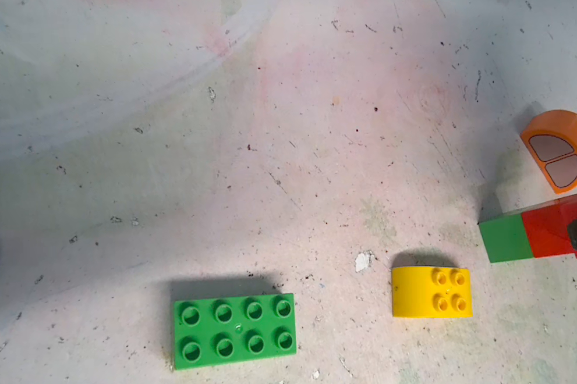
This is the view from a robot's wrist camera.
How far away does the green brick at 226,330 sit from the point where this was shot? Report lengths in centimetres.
20 cm
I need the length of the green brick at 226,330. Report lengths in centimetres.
6 cm
